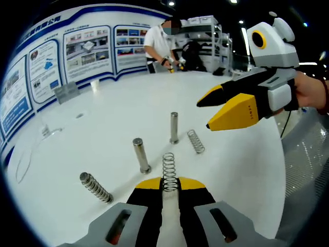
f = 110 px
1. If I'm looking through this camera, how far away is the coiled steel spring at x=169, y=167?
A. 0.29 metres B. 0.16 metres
B.
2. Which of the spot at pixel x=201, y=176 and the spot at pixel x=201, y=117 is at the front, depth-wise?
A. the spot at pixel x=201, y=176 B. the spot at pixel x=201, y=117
A.
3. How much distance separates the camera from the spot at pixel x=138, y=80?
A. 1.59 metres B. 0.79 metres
B.
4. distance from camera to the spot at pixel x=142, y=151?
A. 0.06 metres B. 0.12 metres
B.
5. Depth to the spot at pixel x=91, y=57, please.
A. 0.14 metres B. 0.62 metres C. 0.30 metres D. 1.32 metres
D.
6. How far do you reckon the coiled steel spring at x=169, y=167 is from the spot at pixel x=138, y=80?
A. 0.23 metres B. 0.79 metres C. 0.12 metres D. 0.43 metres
B.
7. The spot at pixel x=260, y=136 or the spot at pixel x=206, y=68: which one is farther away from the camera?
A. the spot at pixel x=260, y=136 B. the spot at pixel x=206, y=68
B.
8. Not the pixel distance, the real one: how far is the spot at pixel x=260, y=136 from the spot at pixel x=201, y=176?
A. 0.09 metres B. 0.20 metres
B.
